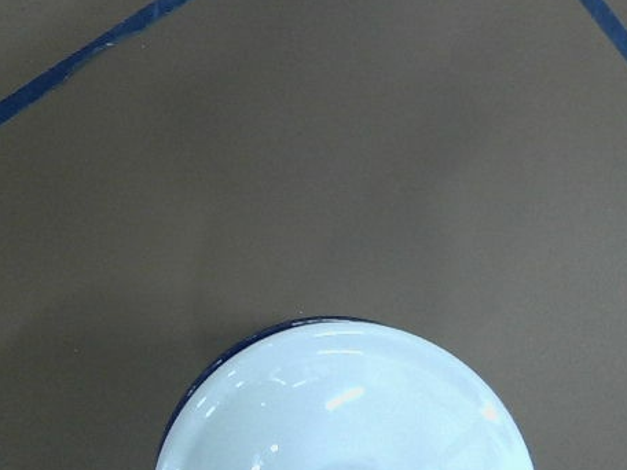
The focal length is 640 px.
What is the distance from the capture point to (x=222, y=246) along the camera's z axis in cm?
30.1

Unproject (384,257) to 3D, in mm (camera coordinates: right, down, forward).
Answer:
(34, 11, 303)

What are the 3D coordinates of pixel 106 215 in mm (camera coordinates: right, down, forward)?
(-98, -9, 300)

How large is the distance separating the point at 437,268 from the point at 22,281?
0.638 ft

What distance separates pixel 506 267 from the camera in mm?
304

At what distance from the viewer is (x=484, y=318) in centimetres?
30.2

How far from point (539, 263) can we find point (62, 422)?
234 millimetres

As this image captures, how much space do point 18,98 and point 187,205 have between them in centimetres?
9.6

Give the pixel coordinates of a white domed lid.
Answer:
[348,445]

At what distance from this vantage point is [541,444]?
0.30 meters

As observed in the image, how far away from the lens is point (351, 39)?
1.019 feet

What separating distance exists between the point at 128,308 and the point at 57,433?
0.07 m

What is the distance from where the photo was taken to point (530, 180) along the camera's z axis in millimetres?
308

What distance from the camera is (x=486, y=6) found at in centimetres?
31.4

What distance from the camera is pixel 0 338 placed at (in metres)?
0.29
